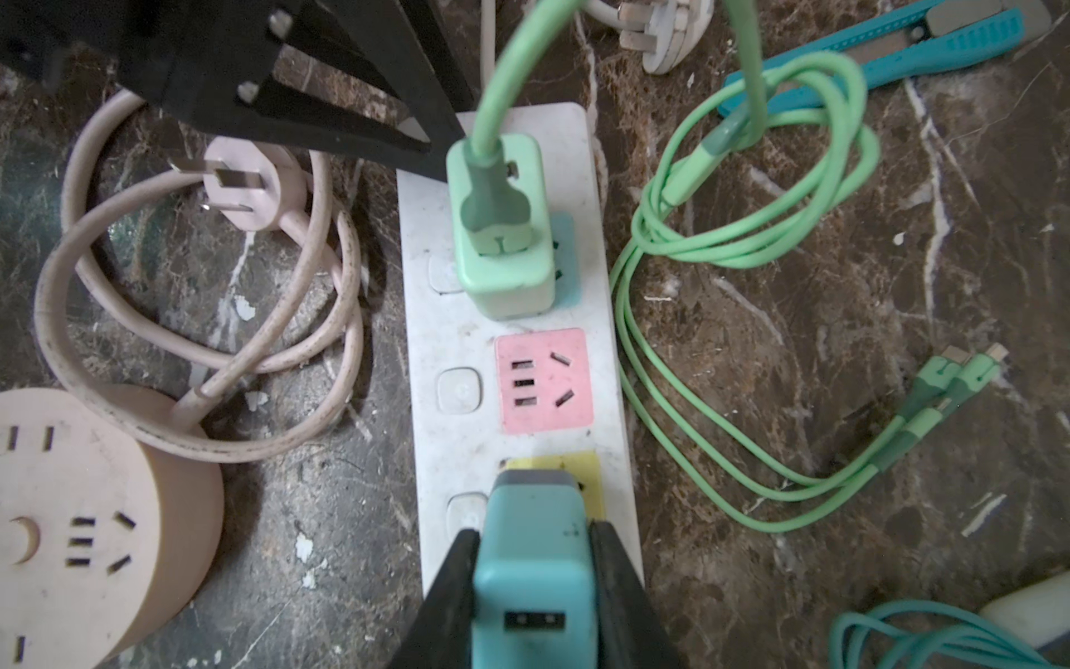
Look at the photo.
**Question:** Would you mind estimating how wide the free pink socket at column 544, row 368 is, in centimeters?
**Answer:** roughly 3.3 cm

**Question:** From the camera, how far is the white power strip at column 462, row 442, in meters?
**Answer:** roughly 0.135 m

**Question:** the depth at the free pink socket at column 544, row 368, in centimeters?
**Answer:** roughly 13.8 cm

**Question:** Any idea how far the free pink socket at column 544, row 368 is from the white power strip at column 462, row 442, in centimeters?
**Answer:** roughly 3.8 cm

